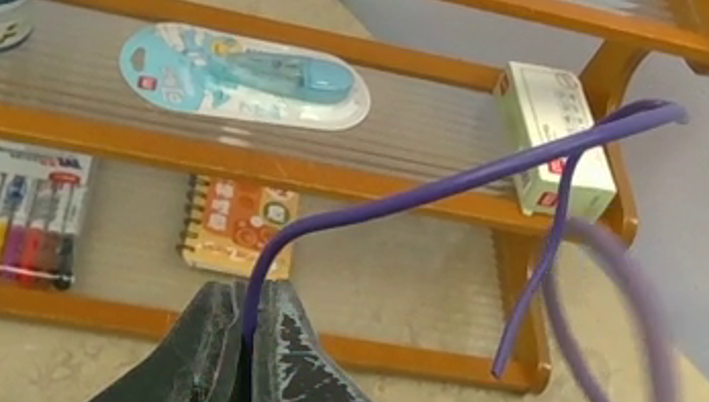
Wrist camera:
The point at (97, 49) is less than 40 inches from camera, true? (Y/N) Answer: Y
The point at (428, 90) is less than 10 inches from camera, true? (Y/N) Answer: N
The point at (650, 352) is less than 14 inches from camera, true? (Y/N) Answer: N
